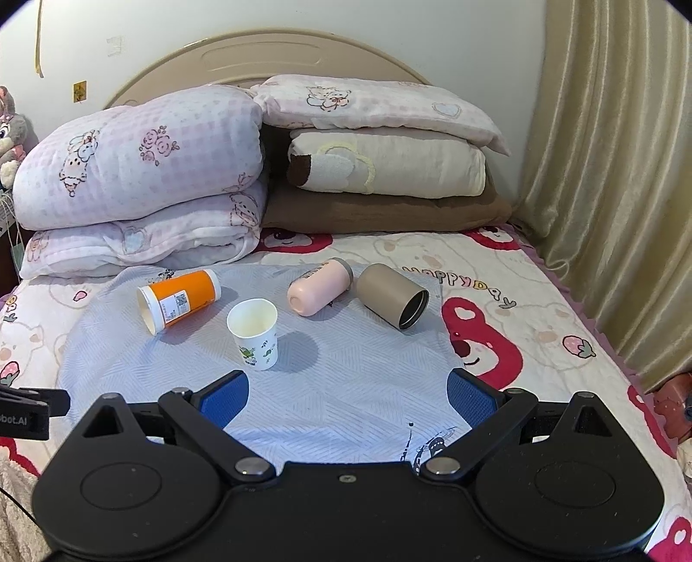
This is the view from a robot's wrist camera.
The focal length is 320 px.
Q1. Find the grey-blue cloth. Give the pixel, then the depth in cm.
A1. (346,380), 43.0 cm

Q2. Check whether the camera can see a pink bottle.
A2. Yes.

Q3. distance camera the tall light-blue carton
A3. Not in view.

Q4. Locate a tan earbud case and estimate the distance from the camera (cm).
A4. Not in frame.

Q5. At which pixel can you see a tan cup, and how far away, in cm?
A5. (392,295), 48.8 cm

